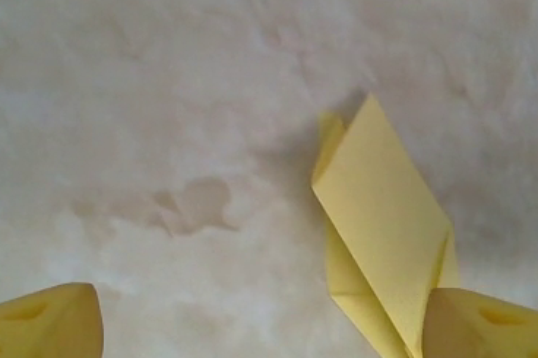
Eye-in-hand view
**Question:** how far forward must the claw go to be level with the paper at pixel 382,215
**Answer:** roughly 17.1 centimeters

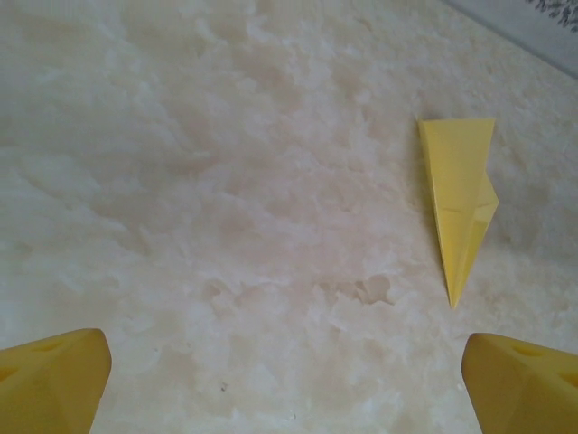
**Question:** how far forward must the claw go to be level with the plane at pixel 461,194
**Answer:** roughly 26.6 centimeters

